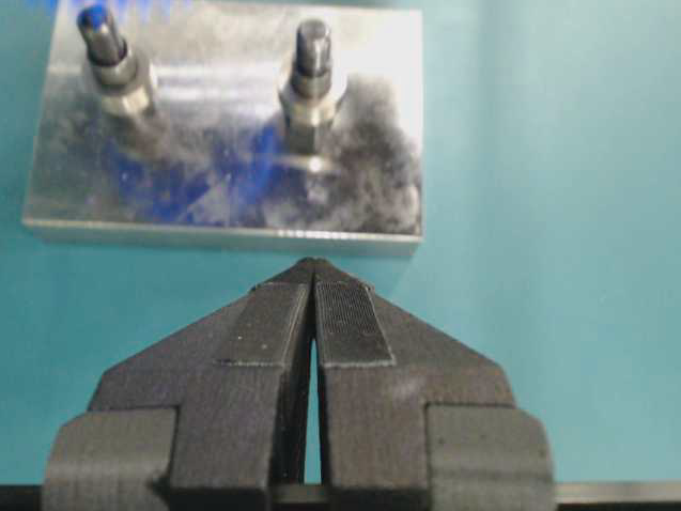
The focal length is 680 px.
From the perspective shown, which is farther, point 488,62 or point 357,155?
point 488,62

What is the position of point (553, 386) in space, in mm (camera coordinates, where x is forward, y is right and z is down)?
(269, 84, 52)

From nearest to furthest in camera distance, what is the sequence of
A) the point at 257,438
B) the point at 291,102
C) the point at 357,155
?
the point at 257,438 → the point at 291,102 → the point at 357,155

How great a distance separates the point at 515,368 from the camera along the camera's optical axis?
27.1 cm

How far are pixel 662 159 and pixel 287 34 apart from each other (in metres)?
0.172

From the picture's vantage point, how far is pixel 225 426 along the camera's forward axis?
0.248 ft

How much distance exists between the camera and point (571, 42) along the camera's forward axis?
31.4 centimetres

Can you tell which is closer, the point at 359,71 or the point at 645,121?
the point at 359,71

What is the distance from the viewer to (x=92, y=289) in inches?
10.61

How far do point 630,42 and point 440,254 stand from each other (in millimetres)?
140

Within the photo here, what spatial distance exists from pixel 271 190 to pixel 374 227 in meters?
0.042

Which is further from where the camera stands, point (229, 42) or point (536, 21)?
point (536, 21)

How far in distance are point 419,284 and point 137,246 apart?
0.116 m

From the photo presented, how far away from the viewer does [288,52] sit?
0.279m

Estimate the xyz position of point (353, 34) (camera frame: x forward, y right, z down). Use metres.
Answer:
(0.283, 0.005, -0.092)

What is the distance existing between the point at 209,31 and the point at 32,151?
0.085 meters

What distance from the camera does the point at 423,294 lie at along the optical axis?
0.908 ft

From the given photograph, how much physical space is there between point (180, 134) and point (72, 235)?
0.058m

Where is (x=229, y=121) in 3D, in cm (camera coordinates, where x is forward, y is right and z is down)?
(26.8, -4.4, -5.3)

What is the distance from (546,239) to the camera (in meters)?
0.286

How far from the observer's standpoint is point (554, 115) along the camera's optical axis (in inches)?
11.93

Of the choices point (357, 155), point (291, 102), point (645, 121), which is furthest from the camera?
point (645, 121)

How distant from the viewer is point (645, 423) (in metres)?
0.267
